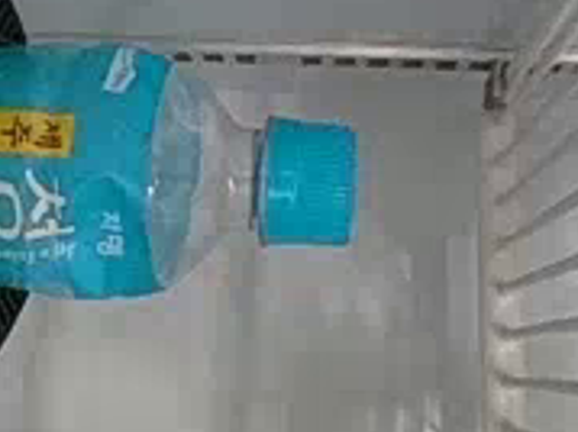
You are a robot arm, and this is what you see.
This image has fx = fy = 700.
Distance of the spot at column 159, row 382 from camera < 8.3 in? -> No.
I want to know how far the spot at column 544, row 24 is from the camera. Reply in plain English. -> Looks like 9 in.
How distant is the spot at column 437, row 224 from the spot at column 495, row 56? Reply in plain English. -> Somewhere around 3 in.
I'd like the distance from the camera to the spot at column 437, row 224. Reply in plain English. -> It's roughly 12 in from the lens.
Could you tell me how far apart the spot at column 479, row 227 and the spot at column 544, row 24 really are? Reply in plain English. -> It's about 4 in.
